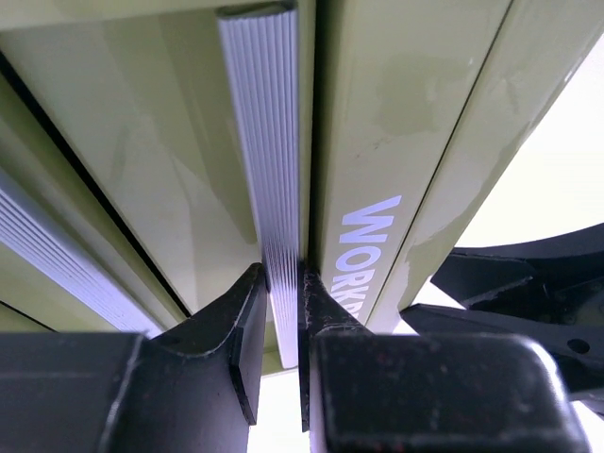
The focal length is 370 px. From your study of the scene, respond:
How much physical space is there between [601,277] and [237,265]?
0.692ft

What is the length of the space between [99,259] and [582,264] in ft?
0.800

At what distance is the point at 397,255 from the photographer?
13.9 centimetres

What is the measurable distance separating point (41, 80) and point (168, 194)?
40 mm

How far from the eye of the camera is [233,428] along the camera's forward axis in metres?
0.076

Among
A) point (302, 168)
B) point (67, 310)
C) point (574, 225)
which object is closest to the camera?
point (302, 168)

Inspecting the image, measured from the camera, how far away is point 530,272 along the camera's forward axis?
0.718ft

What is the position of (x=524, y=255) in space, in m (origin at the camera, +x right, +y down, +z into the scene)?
(0.135, 0.015, 0.217)

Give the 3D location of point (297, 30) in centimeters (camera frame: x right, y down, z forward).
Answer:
(0.1, -3.5, 6.5)

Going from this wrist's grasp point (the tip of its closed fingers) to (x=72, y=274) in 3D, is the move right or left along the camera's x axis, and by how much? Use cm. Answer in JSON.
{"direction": "left", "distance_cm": 6.4}

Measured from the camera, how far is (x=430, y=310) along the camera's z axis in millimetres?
192

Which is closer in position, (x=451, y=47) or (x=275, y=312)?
(x=451, y=47)

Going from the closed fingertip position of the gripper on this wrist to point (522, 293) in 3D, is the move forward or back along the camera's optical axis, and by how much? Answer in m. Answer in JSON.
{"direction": "forward", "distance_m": 0.082}

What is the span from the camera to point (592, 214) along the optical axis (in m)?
0.496

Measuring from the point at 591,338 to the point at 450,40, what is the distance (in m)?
0.179

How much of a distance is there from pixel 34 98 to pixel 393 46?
0.231 ft

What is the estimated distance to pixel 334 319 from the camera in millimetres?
87

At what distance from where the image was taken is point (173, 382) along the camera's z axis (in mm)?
48

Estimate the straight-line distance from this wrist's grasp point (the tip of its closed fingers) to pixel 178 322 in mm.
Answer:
58

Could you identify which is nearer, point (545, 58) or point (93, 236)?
point (545, 58)

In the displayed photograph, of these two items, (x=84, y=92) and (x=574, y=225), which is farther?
(x=574, y=225)

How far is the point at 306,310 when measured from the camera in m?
0.094

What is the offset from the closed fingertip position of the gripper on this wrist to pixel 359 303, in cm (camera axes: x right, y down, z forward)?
(3.5, 1.8, 2.4)

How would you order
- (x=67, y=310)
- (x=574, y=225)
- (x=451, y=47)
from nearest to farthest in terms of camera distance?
(x=451, y=47) → (x=67, y=310) → (x=574, y=225)

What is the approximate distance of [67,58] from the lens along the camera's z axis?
0.216 feet

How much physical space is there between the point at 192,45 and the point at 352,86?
0.031 m

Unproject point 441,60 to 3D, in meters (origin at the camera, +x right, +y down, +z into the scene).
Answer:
(0.028, -0.033, 0.071)
